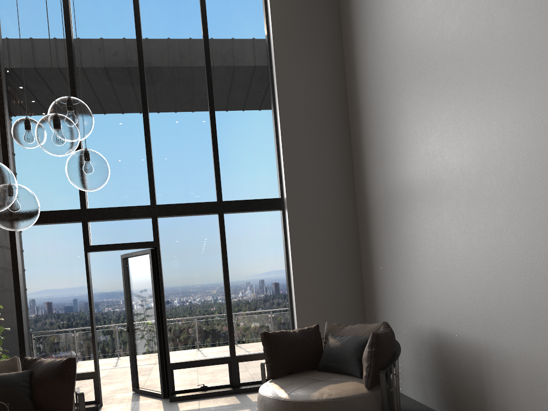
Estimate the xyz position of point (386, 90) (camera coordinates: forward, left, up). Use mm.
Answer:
(5460, -1228, 1229)

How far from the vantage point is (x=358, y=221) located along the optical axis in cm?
644

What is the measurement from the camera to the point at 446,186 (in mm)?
4236

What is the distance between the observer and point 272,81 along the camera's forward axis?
22.1 ft

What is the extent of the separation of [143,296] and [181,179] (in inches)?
65.3

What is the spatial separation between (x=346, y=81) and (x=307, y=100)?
619mm

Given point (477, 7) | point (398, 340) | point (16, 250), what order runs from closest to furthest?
point (477, 7)
point (398, 340)
point (16, 250)

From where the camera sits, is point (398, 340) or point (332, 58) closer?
point (398, 340)

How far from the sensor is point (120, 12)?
21.9ft

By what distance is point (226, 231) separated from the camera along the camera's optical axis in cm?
640

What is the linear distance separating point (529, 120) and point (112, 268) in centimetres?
2204

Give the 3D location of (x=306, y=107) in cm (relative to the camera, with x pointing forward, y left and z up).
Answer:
(659, -43, 128)

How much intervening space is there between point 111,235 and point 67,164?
3.62m

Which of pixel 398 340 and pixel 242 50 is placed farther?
pixel 242 50

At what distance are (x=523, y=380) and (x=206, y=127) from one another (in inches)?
191

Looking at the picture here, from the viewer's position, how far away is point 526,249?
3.23 m

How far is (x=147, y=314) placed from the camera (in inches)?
247

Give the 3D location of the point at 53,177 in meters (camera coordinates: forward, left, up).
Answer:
(6.16, 2.79, 0.35)

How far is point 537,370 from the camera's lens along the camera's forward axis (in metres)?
3.08

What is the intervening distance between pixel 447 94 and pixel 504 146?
3.05 ft

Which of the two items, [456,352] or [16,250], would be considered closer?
[456,352]

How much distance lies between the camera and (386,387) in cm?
409

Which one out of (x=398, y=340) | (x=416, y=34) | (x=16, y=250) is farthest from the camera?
(x=16, y=250)
